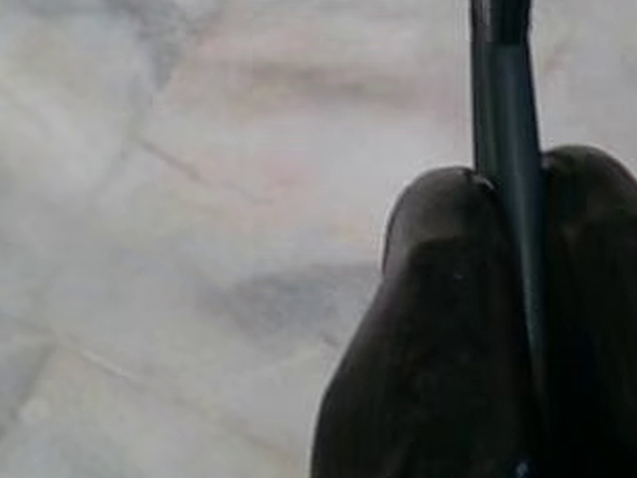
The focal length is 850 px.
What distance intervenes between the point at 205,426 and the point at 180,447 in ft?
0.086

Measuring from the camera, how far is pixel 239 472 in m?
0.702

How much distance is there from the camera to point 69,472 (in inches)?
28.55

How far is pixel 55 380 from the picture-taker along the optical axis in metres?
0.754

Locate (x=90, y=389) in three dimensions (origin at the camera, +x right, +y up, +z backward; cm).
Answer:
(-19.3, -12.9, -74.6)

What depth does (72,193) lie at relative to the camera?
81.2cm

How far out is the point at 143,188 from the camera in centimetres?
80.1

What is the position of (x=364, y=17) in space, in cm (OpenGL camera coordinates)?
(4.6, 21.9, -82.5)

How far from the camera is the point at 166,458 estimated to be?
0.716 meters

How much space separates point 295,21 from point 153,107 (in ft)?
0.534

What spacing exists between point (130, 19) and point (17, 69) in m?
0.123

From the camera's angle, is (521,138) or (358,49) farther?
(358,49)

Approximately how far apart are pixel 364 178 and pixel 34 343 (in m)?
0.326

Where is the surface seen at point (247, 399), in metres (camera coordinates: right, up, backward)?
(-0.058, -0.135, -0.721)

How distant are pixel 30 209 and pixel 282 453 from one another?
1.098ft

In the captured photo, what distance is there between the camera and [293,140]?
0.793 metres

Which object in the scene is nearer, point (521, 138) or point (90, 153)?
point (521, 138)

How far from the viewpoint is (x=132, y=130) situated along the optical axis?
32.42 inches

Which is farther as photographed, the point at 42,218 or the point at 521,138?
the point at 42,218

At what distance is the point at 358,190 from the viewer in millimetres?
768

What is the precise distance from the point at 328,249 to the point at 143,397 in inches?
7.96
